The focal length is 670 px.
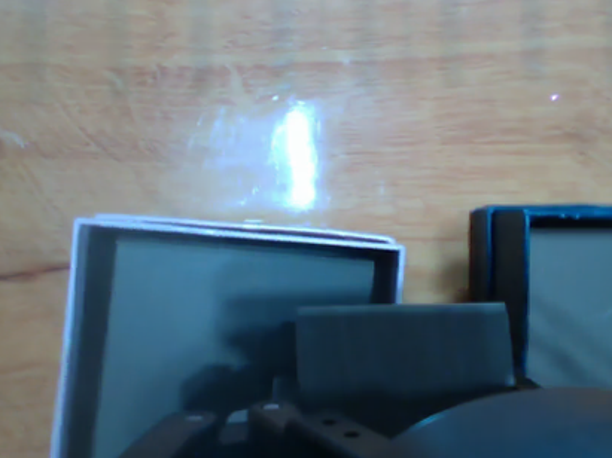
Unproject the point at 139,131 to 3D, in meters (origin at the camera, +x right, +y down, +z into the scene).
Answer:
(-0.092, -0.054, 0.366)

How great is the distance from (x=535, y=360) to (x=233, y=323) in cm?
16.5

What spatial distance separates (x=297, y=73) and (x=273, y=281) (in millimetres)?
115

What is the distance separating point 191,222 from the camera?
34.1cm

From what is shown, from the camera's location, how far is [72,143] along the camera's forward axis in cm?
36.4

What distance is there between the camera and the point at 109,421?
0.36 m

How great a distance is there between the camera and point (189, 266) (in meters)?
0.36

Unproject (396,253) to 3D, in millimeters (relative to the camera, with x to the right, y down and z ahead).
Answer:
(40, 11, 302)

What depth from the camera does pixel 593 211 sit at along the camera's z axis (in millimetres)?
305

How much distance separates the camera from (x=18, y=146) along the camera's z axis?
14.28 inches

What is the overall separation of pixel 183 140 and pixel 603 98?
0.759 ft

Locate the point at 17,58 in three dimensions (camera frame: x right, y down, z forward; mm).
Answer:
(-158, -93, 363)

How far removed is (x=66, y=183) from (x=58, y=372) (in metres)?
0.10

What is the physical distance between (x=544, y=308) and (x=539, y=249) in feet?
0.11

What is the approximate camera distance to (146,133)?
36.6 cm

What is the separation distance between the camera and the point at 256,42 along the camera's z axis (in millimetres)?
369

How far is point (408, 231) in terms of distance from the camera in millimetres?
374

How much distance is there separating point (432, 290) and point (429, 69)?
122 mm
